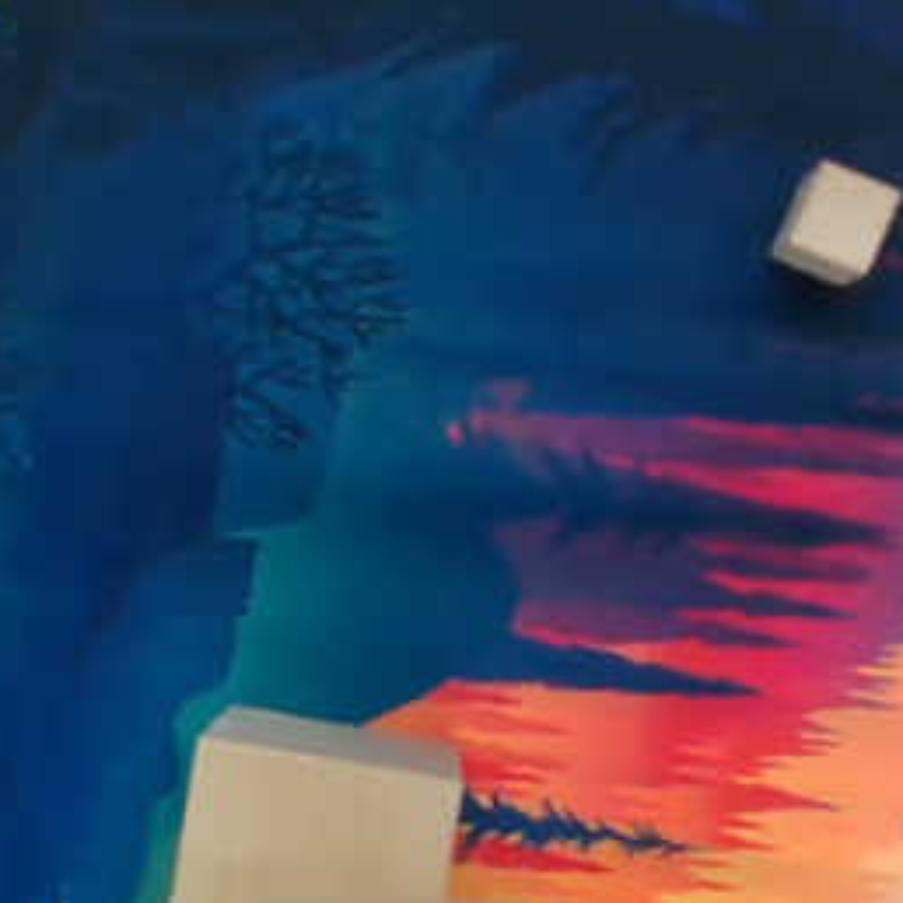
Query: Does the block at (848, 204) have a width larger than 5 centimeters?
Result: No.
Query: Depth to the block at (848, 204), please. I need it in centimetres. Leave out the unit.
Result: 36.9
